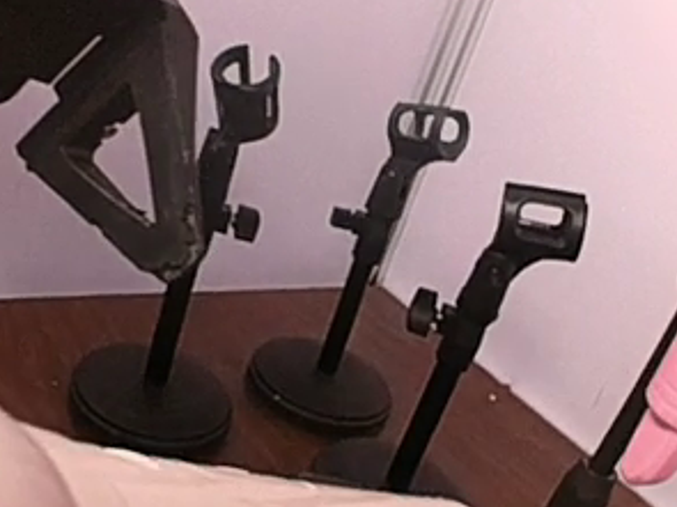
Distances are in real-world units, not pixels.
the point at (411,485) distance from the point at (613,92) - 409 mm
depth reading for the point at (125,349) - 531 mm
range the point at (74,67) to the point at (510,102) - 607 mm
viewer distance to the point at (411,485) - 497 mm
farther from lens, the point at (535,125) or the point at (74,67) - The point at (535,125)
